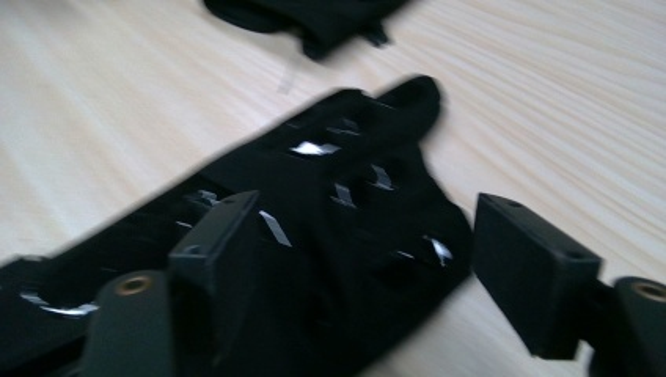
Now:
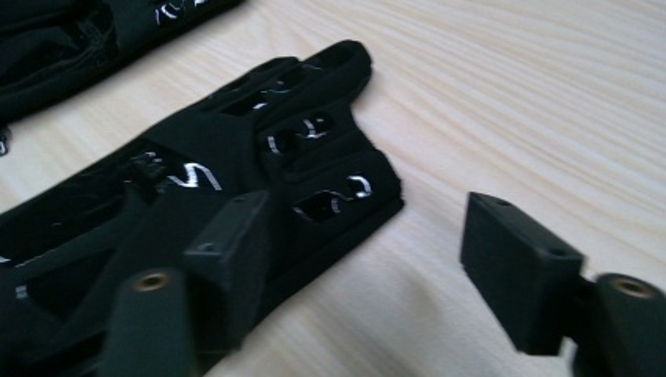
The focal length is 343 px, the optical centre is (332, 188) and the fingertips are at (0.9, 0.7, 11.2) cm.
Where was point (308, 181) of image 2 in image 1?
[381, 239]
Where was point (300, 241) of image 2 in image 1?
[374, 311]
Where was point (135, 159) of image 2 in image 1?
[189, 197]
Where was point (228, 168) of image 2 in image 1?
[295, 219]
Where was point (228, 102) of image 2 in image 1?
[293, 141]
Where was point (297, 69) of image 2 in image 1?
[369, 108]
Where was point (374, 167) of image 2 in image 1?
[451, 225]
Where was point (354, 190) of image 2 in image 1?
[431, 254]
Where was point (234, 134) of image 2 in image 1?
[301, 179]
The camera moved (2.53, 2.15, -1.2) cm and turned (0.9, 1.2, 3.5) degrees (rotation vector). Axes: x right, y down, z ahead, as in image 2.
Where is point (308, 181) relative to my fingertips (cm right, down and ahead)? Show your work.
In image 1: (381, 239)
Lens distortion: small
With the camera's turn undone = (381, 239) rotated by (-0.9, -1.2, -3.5) degrees = (377, 241)
Parallax in x = 377 - 308 = 69 px
Pixels from centre = 377 - 332 = 45 px
Depth = (focal length · move right - pixels from centre · move ahead) / parallax = (343 · 2.53 - 45 · (-1.2)) / 69 = (867.79 - (-54)) / 69 = 921.79 / 69 = 13.4 cm
Right of the camera = (x - centre x) · depth / focal length = (308 - 332) · 13.4 / 343 = -0.9 cm
Down from the camera = (y - centre y) · depth / focal length = (181 - 188) · 13.4 / 343 = -0.3 cm
Offset = (right, down, depth) - fingertips = (-0.9, -0.3, 13.4) - (0.9, 0.7, 11.2) = (-1.8, -1.0, 2.2) cm
Would the fingertips close on that exact spot? no
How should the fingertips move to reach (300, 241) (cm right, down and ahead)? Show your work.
In image 1: (374, 311)
Lens distortion: small
With the camera's turn undone = (374, 311) rotated by (-0.9, -1.2, -3.5) degrees = (375, 314)
Parallax in x = 375 - 300 = 75 px
Pixels from centre = 375 - 332 = 43 px
Depth = (focal length · move right - pixels from centre · move ahead) / parallax = (343 · 2.53 - 43 · (-1.2)) / 75 = (867.79 - (-51.6)) / 75 = 919.39 / 75 = 12.3 cm
Right of the camera = (x - centre x) · depth / focal length = (300 - 332) · 12.3 / 343 = -1.1 cm
Down from the camera = (y - centre y) · depth / focal length = (241 - 188) · 12.3 / 343 = 1.9 cm
Offset = (right, down, depth) - fingertips = (-1.1, 1.9, 12.3) - (0.9, 0.7, 11.2) = (-2.0, 1.2, 1.1) cm
Would the fingertips close on that exact spot? maybe
